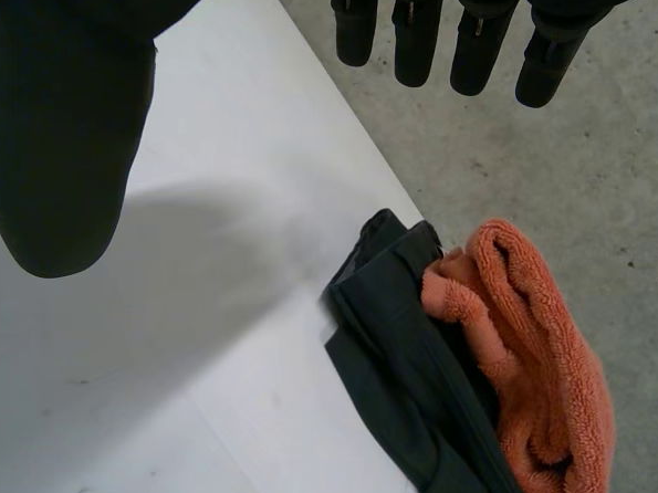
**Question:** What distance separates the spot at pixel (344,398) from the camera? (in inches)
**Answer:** approximately 10.3 inches

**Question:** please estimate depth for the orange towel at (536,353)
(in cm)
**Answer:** approximately 25.8 centimeters

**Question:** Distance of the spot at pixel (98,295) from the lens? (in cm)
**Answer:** approximately 16.8 centimeters

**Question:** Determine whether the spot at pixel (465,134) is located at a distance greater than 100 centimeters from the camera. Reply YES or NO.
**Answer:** NO

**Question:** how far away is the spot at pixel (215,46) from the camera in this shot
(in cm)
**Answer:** approximately 36.7 centimeters

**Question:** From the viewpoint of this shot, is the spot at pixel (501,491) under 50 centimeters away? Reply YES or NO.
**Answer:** YES

